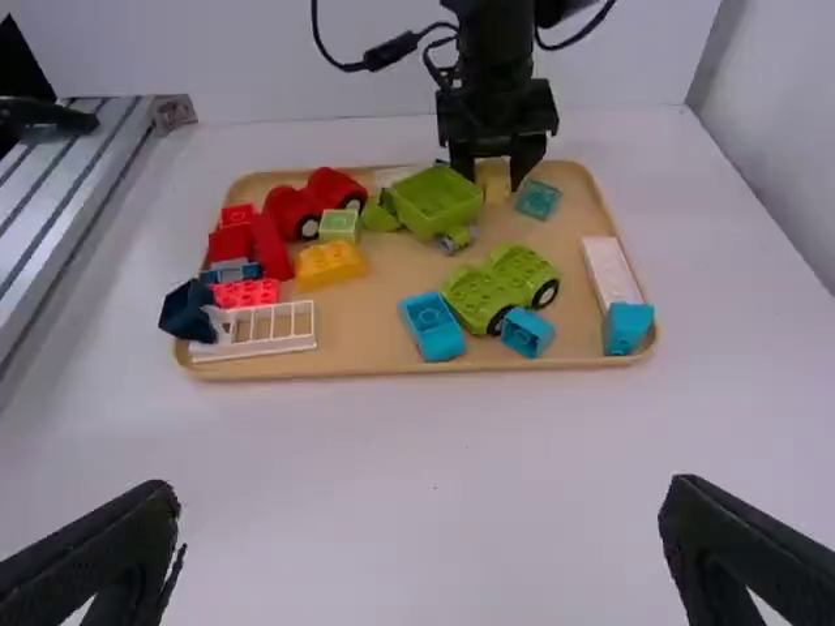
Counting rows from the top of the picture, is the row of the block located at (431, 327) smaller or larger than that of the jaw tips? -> Smaller.
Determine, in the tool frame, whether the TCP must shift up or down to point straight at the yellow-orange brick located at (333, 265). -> Down.
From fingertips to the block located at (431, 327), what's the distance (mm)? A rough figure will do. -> Around 297 mm.
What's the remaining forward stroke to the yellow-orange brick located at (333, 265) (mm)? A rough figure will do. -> Around 343 mm.
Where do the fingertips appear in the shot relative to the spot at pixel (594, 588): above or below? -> Above.
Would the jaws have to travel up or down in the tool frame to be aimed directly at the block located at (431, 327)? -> Down.
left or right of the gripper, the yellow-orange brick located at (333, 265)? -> Left.
